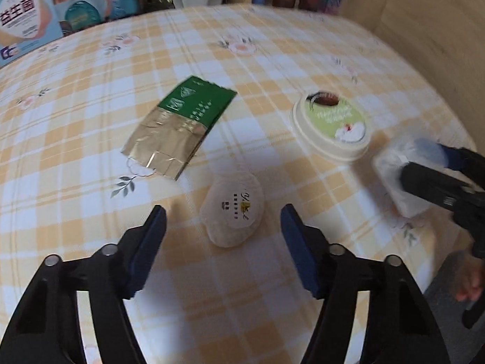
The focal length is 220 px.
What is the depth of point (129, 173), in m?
0.152
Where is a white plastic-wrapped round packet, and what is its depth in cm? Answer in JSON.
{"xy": [232, 209], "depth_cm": 12.7}
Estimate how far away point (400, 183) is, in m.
0.099
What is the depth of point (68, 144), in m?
0.163
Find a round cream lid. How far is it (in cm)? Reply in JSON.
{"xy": [329, 121], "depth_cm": 17.5}
